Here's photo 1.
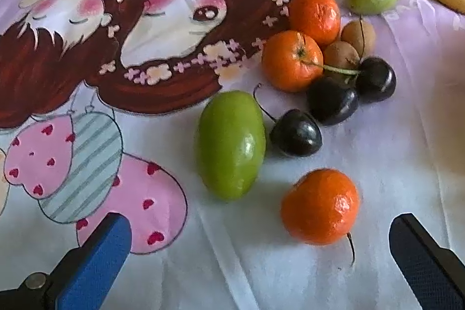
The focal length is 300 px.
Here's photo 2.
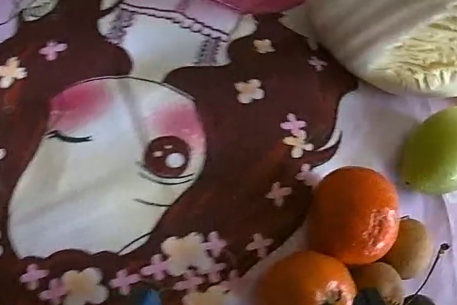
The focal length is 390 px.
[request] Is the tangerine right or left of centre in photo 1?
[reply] Right.
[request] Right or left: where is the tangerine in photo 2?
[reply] Right.
